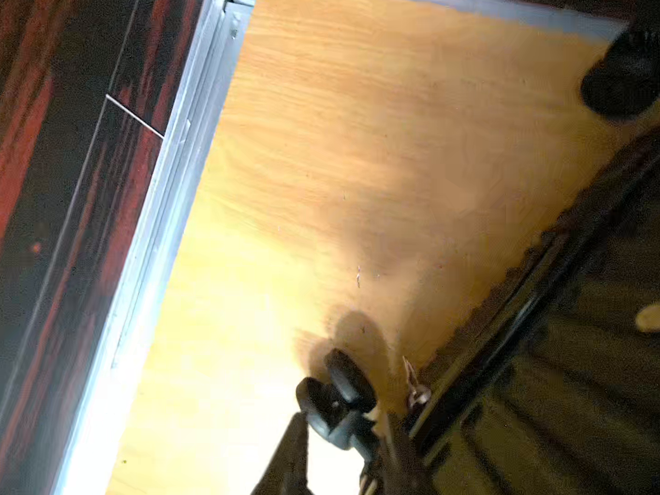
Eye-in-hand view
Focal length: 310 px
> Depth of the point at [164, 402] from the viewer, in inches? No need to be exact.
11 in
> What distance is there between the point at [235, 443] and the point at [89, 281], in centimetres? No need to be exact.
19 cm
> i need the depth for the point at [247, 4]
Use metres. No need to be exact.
0.31 m
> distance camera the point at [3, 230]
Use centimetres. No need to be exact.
21 cm
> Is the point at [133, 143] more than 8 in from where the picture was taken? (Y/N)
Y
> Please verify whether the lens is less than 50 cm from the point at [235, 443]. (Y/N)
Y
